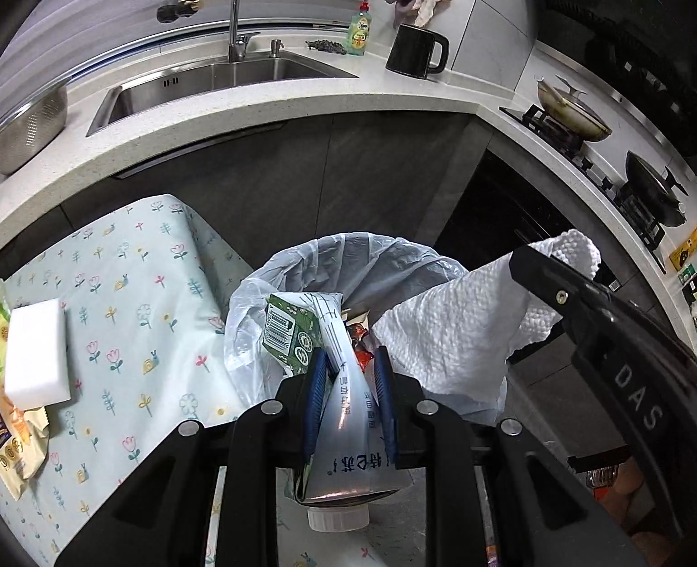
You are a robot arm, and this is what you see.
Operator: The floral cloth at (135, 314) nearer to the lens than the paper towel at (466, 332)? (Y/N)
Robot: N
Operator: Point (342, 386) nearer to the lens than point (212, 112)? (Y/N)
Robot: Y
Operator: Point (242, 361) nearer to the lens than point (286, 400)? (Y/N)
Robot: N
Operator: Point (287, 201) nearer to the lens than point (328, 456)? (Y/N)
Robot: N
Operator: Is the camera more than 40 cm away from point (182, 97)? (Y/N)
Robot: Y
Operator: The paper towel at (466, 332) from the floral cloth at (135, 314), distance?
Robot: 26.5 cm
